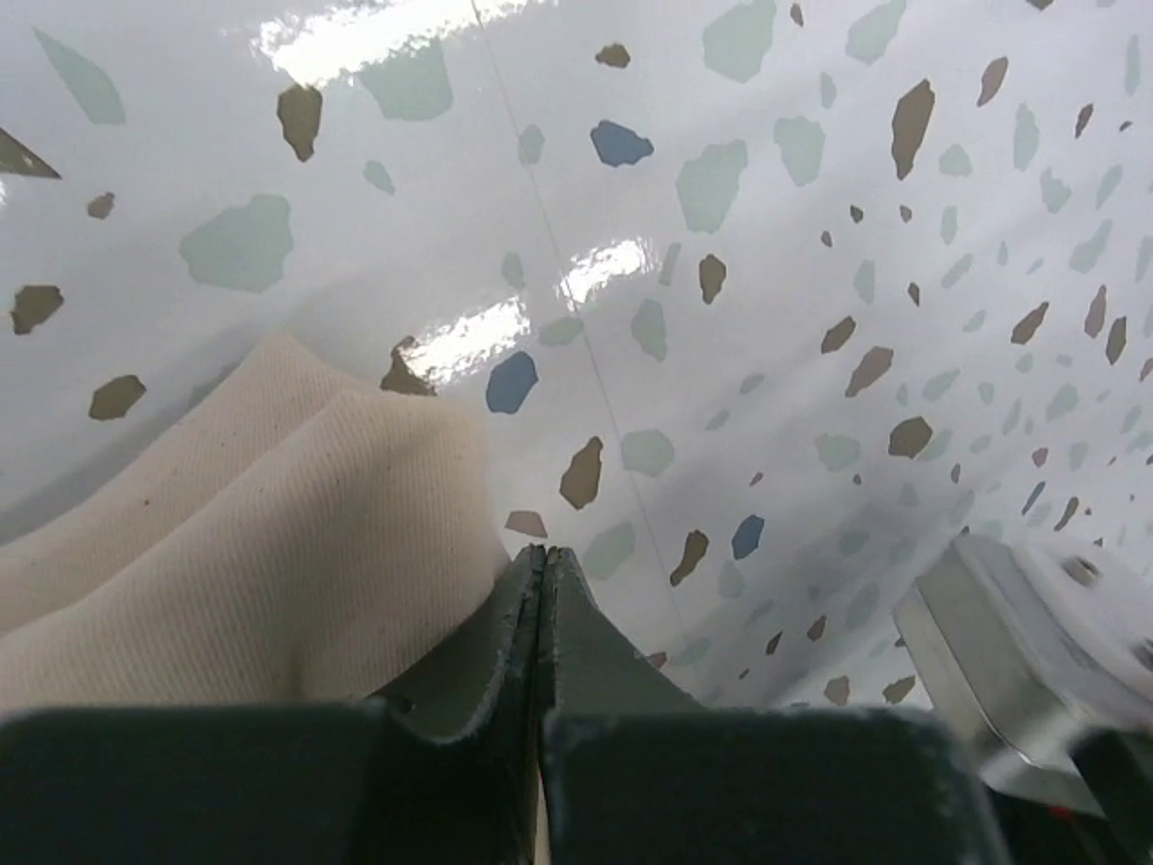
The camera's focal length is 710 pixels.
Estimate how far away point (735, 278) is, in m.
0.187
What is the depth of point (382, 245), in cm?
14.5
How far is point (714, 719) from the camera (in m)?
0.033
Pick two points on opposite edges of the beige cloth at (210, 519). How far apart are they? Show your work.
True size ≈ 8.2 cm
Endpoints: (49, 525), (488, 511)
Size in pixels = √((488 − 49)² + (525 − 511)²) = 439 px
